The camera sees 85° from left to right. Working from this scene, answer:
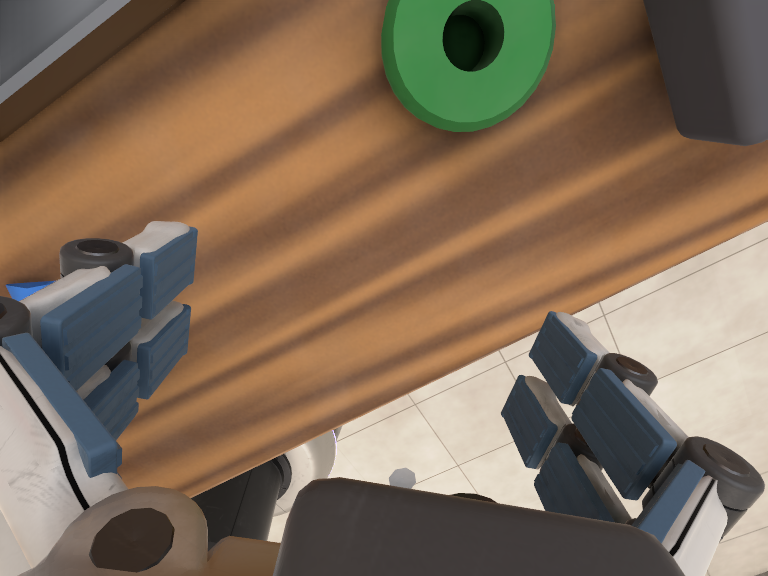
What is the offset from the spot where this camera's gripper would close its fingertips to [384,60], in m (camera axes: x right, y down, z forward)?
(0.006, -0.124, 0.050)

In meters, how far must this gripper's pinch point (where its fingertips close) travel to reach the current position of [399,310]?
0.140

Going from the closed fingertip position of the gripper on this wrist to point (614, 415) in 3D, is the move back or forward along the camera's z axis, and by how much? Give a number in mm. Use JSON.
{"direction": "back", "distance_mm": 42}

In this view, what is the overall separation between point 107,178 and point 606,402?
0.276 metres

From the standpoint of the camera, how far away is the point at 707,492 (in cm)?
8.0

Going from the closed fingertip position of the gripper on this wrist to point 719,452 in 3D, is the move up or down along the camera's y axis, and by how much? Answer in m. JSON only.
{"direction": "down", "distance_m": 0.020}

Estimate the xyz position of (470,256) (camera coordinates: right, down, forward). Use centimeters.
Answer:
(5.6, -2.1, 27.2)

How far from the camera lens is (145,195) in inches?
9.85

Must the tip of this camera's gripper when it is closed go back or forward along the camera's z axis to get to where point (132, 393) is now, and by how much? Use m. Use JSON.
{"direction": "back", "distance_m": 0.037}

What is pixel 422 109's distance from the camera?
0.203m

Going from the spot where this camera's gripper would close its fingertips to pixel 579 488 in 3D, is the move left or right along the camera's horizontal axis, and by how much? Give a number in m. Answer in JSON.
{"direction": "right", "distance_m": 0.060}

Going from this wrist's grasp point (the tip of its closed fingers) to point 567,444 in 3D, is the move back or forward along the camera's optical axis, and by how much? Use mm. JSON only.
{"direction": "back", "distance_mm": 21}

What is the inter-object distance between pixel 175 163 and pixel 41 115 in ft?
0.238

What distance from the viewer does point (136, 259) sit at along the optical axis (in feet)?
0.351

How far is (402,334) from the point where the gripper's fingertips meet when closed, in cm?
14.9

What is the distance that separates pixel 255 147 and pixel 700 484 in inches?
9.48

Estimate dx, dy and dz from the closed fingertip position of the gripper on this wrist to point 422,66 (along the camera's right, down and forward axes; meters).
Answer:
(0.024, -0.117, 0.044)

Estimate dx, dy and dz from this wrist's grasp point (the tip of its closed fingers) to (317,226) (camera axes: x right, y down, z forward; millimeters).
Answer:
(-35, -54, 112)

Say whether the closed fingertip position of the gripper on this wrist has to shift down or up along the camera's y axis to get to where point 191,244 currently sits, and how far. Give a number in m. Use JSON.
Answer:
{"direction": "up", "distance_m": 0.028}

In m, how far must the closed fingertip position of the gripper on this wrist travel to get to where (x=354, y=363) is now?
0.161
